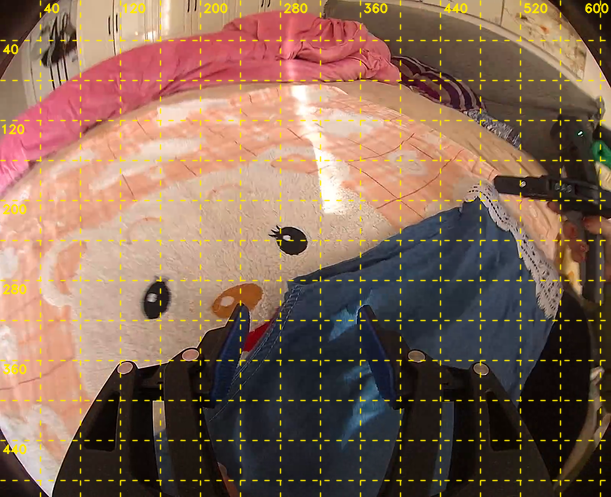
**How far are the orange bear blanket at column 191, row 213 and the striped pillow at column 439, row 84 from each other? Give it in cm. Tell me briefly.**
~118.3 cm

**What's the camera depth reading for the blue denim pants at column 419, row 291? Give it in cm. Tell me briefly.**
Estimated at 15.2 cm.

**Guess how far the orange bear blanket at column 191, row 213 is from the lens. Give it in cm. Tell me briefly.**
19.8 cm.

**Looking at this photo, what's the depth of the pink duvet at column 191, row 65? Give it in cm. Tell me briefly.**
45.2 cm or so.

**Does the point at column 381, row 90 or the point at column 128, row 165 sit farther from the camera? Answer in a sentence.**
The farther one is the point at column 381, row 90.

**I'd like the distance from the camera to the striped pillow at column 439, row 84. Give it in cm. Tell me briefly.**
Depth: 74.3 cm.

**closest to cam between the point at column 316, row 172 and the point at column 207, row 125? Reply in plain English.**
The point at column 316, row 172, by the look of it.

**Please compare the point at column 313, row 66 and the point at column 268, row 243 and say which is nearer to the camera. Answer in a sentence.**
The closer one is the point at column 268, row 243.

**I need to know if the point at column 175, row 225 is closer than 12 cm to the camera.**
no

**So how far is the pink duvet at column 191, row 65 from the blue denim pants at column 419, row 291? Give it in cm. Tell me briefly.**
Looks like 75.4 cm.

